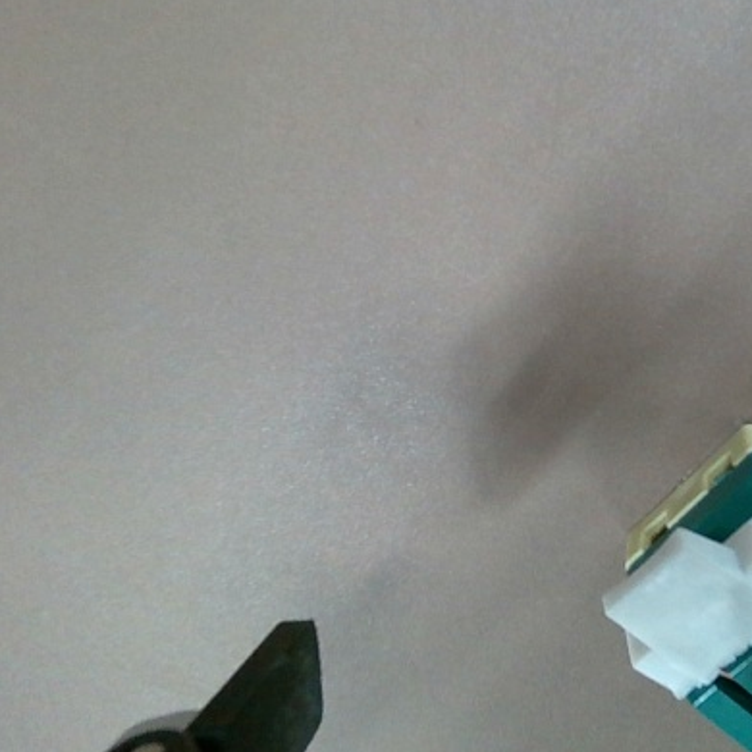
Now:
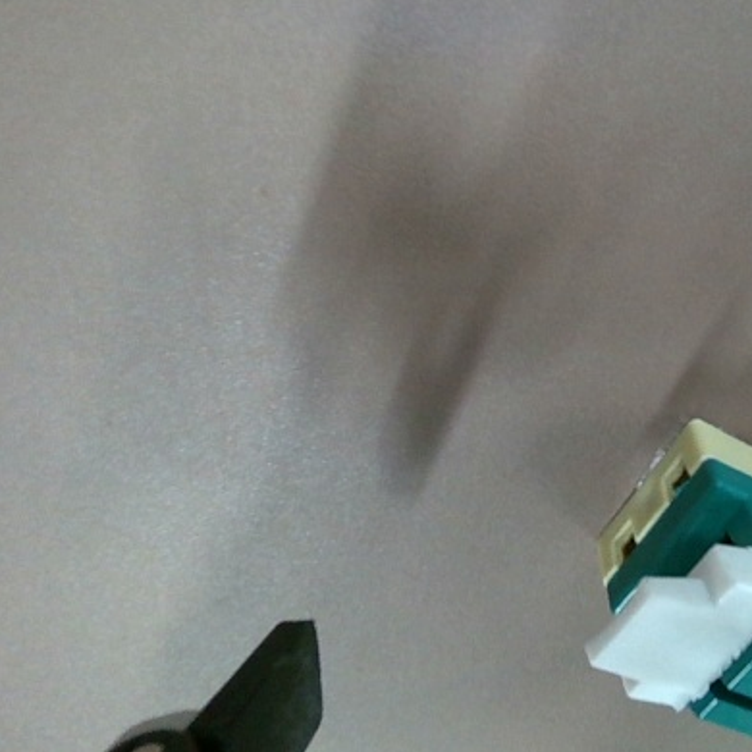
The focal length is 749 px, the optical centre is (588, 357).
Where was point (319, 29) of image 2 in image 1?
out of view
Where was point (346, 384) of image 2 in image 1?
[438, 310]
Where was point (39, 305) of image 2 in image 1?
[212, 180]
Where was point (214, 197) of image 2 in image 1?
[379, 117]
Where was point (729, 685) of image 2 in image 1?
[732, 676]
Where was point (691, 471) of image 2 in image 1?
[735, 463]
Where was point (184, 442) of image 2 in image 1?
[285, 332]
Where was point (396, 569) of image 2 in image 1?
[432, 511]
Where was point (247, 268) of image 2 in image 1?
[386, 185]
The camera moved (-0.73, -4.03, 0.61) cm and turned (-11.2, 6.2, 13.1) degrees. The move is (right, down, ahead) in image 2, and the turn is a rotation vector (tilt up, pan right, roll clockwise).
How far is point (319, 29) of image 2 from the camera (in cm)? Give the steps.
In image 1: out of view, so can't triangulate
Estimated depth ≈ 13.3 cm
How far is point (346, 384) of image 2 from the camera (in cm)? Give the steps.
In image 1: (438, 310)
Lens distortion: small
Corrected for the turn = (438, 310) rotated by (11.2, -6.2, -13.1) degrees = (322, 204)
Disparity in y = 204 - 384 = -180 px
Pixels from centre = 204 - 357 = -153 px
Depth = (focal length · move down - pixels from centre · move ahead) / disparity = (749 · (-4.03) - (-153) · 0.61) / (-180) = (-3018.47 - (-93.33)) / (-180) = -2925.14 / (-180) = 16.3 cm
